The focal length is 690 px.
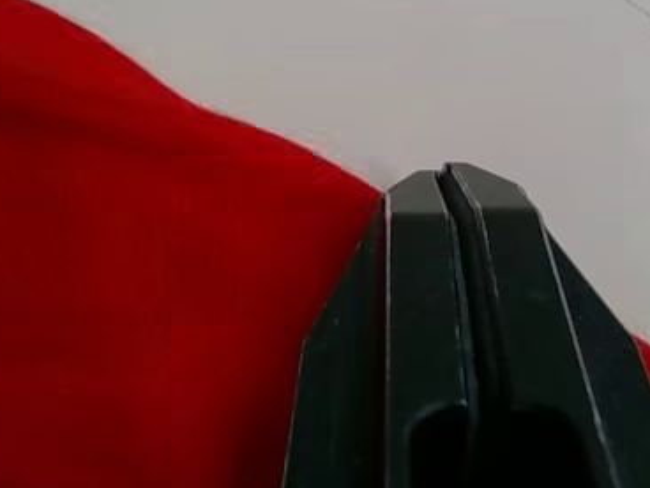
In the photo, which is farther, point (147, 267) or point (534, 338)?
point (147, 267)

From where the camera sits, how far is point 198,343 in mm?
81

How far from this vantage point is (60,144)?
9.0 cm

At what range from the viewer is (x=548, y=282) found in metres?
0.064

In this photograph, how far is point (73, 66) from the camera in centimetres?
9.4

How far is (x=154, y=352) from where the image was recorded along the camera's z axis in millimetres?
79

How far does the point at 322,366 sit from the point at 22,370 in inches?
1.34

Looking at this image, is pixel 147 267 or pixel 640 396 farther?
pixel 147 267

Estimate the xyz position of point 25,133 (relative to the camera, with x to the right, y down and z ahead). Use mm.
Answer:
(-37, -14, 90)

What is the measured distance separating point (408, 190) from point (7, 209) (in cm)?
4.8

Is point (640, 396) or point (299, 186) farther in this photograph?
point (299, 186)

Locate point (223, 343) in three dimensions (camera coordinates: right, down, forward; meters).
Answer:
(-0.011, 0.011, 0.082)

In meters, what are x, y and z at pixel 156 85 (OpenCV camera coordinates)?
(-0.023, -0.022, 0.098)

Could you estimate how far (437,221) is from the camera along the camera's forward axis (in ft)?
0.237

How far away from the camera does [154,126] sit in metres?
0.092

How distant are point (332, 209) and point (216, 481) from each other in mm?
37

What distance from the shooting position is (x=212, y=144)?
3.68 inches

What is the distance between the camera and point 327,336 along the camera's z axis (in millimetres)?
63

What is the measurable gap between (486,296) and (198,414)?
3.3 centimetres

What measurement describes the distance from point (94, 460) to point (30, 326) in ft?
0.055
